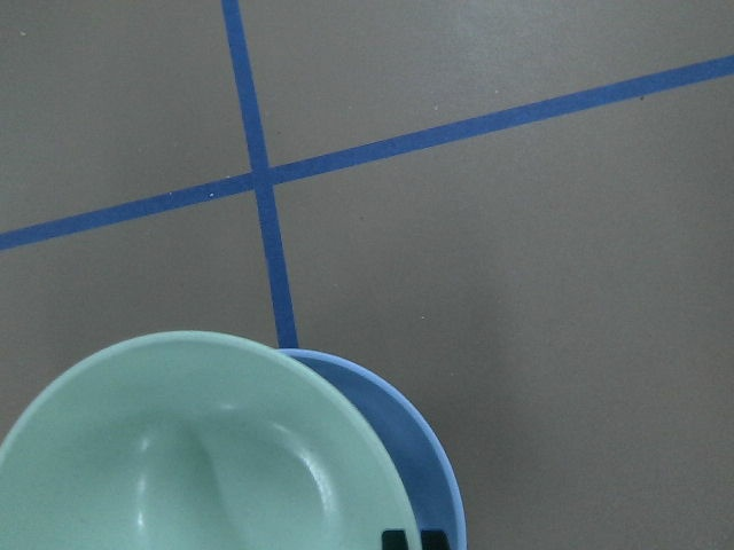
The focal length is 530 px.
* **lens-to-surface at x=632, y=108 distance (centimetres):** 27
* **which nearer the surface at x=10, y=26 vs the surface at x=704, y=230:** surface at x=704, y=230
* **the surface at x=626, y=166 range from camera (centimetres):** 26
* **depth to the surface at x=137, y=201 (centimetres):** 29
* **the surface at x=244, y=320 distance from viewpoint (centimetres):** 27
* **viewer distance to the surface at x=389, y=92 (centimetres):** 29
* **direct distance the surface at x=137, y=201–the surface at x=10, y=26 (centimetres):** 15
